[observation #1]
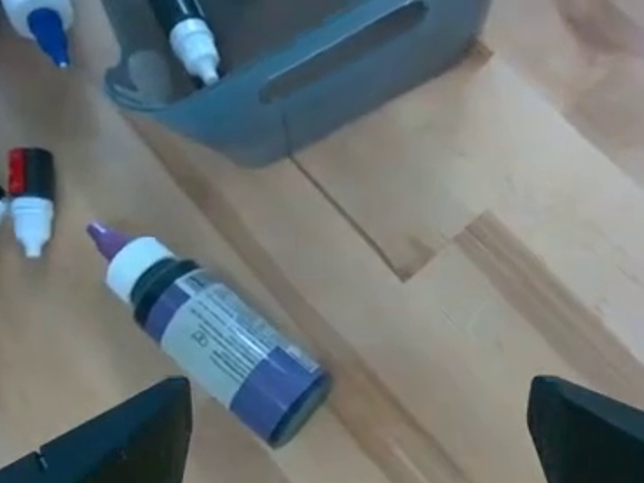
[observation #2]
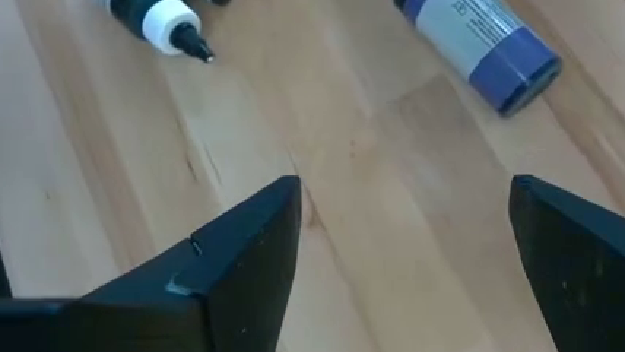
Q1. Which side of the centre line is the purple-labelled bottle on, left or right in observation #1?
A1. Left

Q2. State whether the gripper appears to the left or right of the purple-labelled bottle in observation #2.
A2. Left

